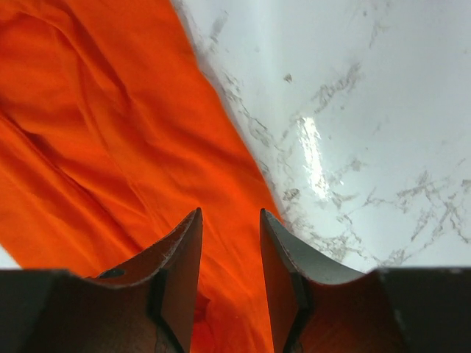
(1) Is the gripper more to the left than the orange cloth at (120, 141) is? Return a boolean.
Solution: False
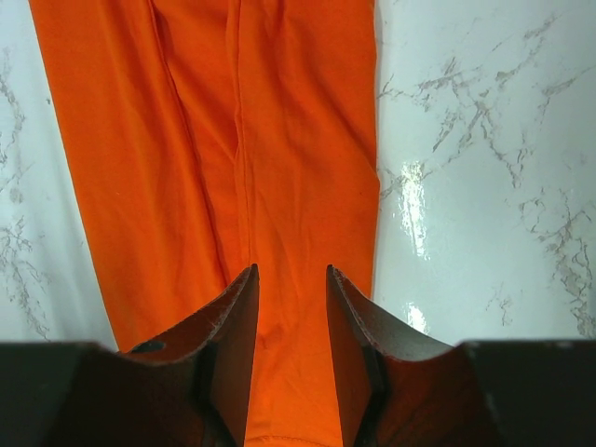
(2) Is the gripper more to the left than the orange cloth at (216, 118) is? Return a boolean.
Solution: False
